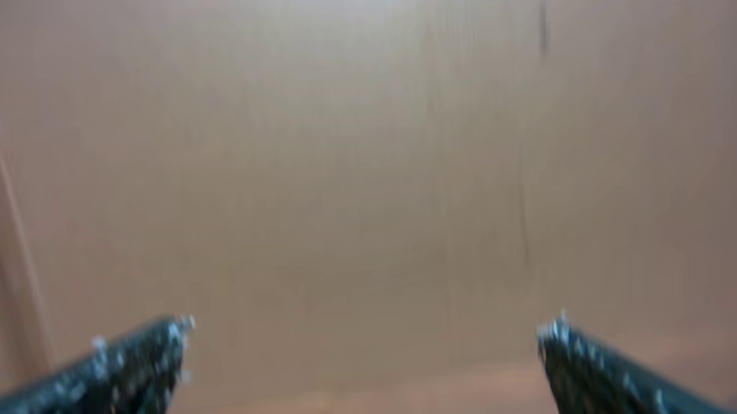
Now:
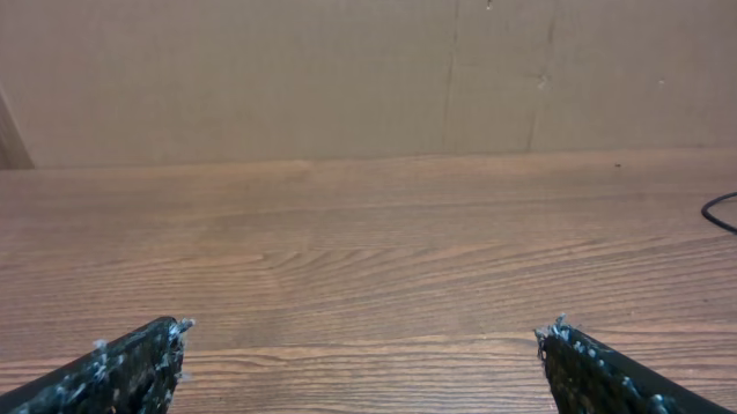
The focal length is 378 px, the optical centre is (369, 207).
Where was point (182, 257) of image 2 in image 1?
out of view
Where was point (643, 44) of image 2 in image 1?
[610, 252]
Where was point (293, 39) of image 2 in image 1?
[310, 293]
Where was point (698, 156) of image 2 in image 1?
[698, 346]
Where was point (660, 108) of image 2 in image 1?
[645, 299]
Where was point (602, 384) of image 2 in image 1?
on the gripper
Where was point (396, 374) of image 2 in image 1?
out of view
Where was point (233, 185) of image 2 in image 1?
out of view
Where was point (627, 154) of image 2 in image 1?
[630, 351]
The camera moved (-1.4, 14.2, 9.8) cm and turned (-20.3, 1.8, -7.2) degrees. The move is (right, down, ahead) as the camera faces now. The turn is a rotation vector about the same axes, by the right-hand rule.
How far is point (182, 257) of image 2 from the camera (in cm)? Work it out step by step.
Same point in image 1: out of view, so can't triangulate
Depth by eye ≈ 39.7 cm
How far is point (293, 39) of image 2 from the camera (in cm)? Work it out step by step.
Same point in image 1: (310, 293)
Lens distortion: small
Without the rotation = (310, 293) rotated by (20.3, -1.8, 7.2) degrees = (297, 149)
Shift in y = 149 − 39 = 110 px
Pixels from centre = 149 − 207 = -58 px
Depth = (focal length × move down − pixels from centre × move ahead) / shift = (378 × 14.2 − (-58) × 9.8) / 110 = (5367.6 − (-568.4)) / 110 = 5936 / 110 = 54.0 cm
